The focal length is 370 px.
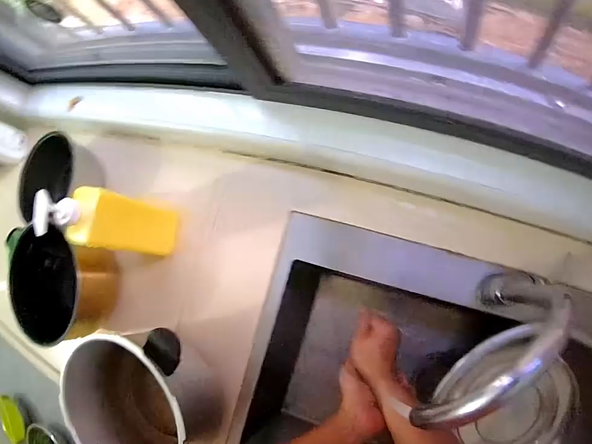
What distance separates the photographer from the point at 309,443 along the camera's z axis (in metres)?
0.429

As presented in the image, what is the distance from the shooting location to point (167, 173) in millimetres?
670

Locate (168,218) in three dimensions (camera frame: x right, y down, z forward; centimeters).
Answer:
(-20.8, -0.6, 58.3)

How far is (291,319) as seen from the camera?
2.516 ft

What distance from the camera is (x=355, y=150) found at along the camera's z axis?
50.6cm

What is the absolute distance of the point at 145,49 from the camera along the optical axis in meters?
0.686

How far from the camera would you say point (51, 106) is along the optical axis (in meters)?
0.747

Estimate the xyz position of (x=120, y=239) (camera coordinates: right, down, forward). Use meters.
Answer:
(-0.257, 0.025, 0.506)

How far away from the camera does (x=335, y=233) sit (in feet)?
1.909

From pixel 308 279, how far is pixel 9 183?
876mm

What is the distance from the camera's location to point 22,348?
69.9 centimetres

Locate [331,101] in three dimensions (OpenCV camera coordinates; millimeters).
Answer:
(47, -160, 476)

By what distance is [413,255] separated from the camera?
55.5cm
